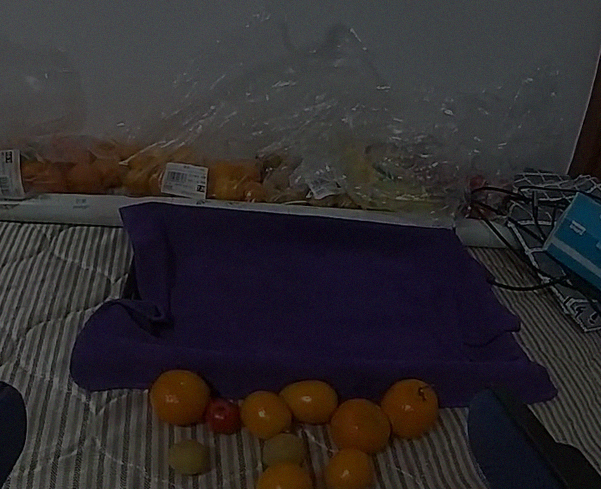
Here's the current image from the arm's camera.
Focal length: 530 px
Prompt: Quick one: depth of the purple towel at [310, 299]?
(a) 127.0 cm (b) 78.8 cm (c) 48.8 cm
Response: (c) 48.8 cm

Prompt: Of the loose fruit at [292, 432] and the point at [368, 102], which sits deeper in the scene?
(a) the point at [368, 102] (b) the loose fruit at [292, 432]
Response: (a) the point at [368, 102]

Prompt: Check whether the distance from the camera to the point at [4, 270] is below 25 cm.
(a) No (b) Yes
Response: (a) No

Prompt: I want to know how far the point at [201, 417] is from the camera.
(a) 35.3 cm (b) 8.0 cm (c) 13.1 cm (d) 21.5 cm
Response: (a) 35.3 cm

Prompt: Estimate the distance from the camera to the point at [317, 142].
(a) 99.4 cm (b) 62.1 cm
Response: (b) 62.1 cm

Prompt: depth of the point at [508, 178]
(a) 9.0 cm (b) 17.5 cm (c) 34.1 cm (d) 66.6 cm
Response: (d) 66.6 cm

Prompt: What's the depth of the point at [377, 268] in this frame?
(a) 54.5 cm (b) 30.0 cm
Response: (a) 54.5 cm

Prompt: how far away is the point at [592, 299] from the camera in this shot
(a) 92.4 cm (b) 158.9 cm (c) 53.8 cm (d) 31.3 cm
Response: (c) 53.8 cm

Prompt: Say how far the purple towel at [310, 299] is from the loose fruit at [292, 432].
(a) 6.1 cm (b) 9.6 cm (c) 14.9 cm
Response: (c) 14.9 cm

